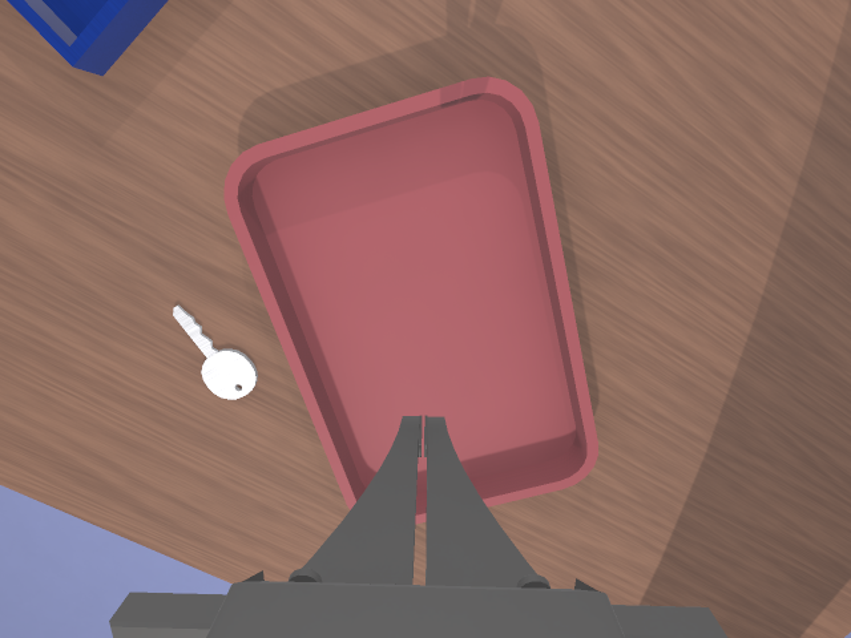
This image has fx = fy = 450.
How far the fingers are from the tray at column 423, row 287, in meters?
0.097 m
How much lateral travel brings the tool tip in line with the key at column 220, row 363, in meters?
left 0.107 m
Is the pointing axis of your fingers within 0.04 m of the spot at column 338, row 168?
no
What side-to-side motion aligns the claw with the spot at column 777, row 230, in meters?
right 0.171 m
Given the gripper's current pointing direction, how far ahead of the fingertips is the key at column 220, row 363, in meters?
0.093 m
Is it a move to the right to line the TCP up with the spot at column 617, row 39?
yes
